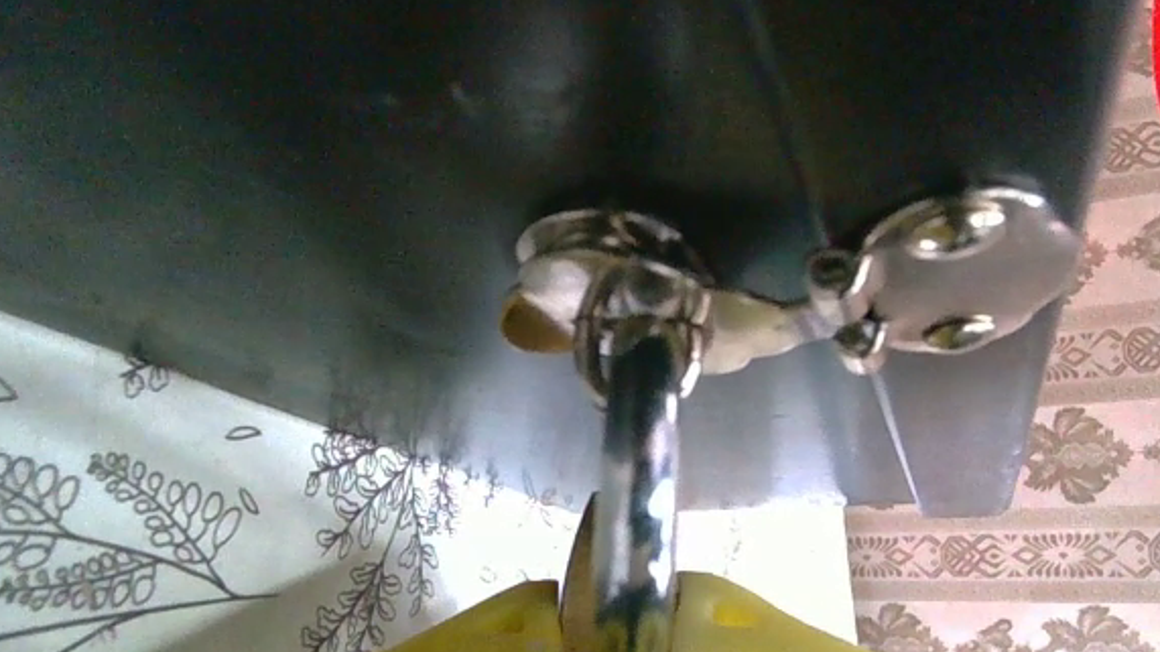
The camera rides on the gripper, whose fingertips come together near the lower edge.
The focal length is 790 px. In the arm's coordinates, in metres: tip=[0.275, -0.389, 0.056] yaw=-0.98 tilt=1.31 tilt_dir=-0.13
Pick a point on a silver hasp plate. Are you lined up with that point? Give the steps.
Silver hasp plate: pixel (945, 263)
Where the gripper would land, going straight down: (360, 627)
Offset right in the picture ≈ -0.037 m (measured in the arm's xy plane; from this camera angle, the point appears right of the landing spot)
Offset up in the picture ≈ 0.022 m
Picture right, in the arm's axes = (cos(yaw), sin(yaw)) = (cos(-0.98), sin(-0.98)) = (0.557, -0.830)
Picture up, in the arm's axes = (-sin(yaw), cos(yaw)) = (0.830, 0.557)
Move = offset right × picture right + offset up × picture up = -0.037 × (0.557, -0.830) + 0.022 × (0.830, 0.557) = (-0.002, 0.043) m
Goal = tip + move = (0.275, -0.389) + (-0.002, 0.043) = (0.273, -0.346) m
Length of the move = √((-0.002)² + 0.043²) = 0.043 m
Lined up (within 0.02 m)? 0.043 ≥ 0.02, so no
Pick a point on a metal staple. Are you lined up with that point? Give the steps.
Metal staple: pixel (610, 263)
Where the gripper would land, going straight down: (360, 627)
Offset right in the picture ≈ -0.044 m (measured in the arm's xy plane; from this camera angle, the point appears right of the landing spot)
Offset up in the picture ≈ 0.024 m
Picture right, in the arm's axes = (cos(yaw), sin(yaw)) = (cos(-0.98), sin(-0.98)) = (0.557, -0.830)
Picture up, in the arm's axes = (-sin(yaw), cos(yaw)) = (0.830, 0.557)
Move = offset right × picture right + offset up × picture up = -0.044 × (0.557, -0.830) + 0.024 × (0.830, 0.557) = (-0.005, 0.050) m
Goal = tip + move = (0.275, -0.389) + (-0.005, 0.050) = (0.270, -0.339) m
Length of the move = √((-0.005)² + 0.050²) = 0.050 m
Lined up (within 0.02 m)? 0.050 ≥ 0.02, so no
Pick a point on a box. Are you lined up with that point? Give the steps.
Box: pixel (356, 90)
Where the gripper would land, going straight down: (360, 627)
Offset right in the picture ≈ -0.063 m
Offset up in the picture ≈ 0.029 m
Picture right, in the arm's axes = (cos(yaw), sin(yaw)) = (cos(-0.98), sin(-0.98)) = (0.557, -0.830)
Picture up, in the arm's axes = (-sin(yaw), cos(yaw)) = (0.830, 0.557)
Move = offset right × picture right + offset up × picture up = -0.063 × (0.557, -0.830) + 0.029 × (0.830, 0.557) = (-0.011, 0.068) m
Goal = tip + move = (0.275, -0.389) + (-0.011, 0.068) = (0.264, -0.321) m
Length of the move = √((-0.011)² + 0.068²) = 0.069 m
Lined up (within 0.02 m)? 0.069 ≥ 0.02, so no
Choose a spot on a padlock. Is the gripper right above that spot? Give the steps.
Padlock: pixel (636, 455)
Where the gripper would land, going straight down: (360, 627)
Offset right in the picture ≈ -0.036 m (measured in the arm's xy plane; from this camera angle, the point appears right of the landing spot)
Offset up in the picture ≈ 0.011 m
Picture right, in the arm's axes = (cos(yaw), sin(yaw)) = (cos(-0.98), sin(-0.98)) = (0.557, -0.830)
Picture up, in the arm's axes = (-sin(yaw), cos(yaw)) = (0.830, 0.557)
Move = offset right × picture right + offset up × picture up = -0.036 × (0.557, -0.830) + 0.011 × (0.830, 0.557) = (-0.011, 0.036) m
Goal = tip + move = (0.275, -0.389) + (-0.011, 0.036) = (0.264, -0.353) m
Length of the move = √((-0.011)² + 0.036²) = 0.038 m
Lined up (within 0.02 m)? 0.038 ≥ 0.02, so no
